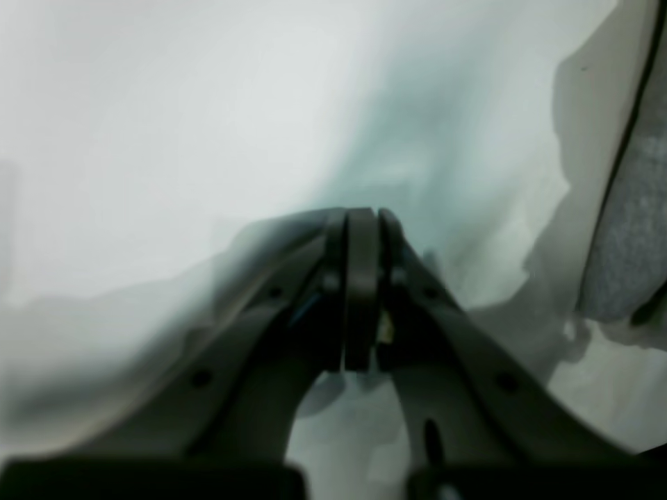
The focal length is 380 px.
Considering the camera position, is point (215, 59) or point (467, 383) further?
point (215, 59)

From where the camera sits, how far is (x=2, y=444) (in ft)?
0.372

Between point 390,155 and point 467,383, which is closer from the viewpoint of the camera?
point 467,383

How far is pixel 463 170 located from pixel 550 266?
0.080 m

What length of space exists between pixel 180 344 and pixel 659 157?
0.213 m

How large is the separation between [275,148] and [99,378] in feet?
0.284

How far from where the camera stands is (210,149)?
0.358 ft

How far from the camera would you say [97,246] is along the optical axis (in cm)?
10.6

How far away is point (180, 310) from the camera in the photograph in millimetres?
120

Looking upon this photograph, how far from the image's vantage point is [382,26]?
117 mm

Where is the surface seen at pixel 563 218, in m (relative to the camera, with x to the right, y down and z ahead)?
(0.111, -0.015, 0.174)

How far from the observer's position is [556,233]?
6.91 inches

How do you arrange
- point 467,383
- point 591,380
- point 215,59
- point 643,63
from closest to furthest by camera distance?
point 467,383 < point 215,59 < point 643,63 < point 591,380

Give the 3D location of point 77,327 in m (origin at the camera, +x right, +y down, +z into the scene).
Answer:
(-0.071, 0.022, 0.111)

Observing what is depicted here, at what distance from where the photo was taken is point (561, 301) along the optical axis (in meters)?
0.194

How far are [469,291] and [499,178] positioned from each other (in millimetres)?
50

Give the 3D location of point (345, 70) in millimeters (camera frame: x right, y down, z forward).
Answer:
(4, -55, 117)

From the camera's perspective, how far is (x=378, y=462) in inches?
7.09

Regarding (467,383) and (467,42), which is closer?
(467,383)

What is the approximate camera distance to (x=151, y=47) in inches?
3.85

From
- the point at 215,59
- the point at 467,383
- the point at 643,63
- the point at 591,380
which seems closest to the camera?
the point at 467,383

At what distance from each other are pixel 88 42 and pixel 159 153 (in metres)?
0.028

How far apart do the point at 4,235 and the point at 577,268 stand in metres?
0.230
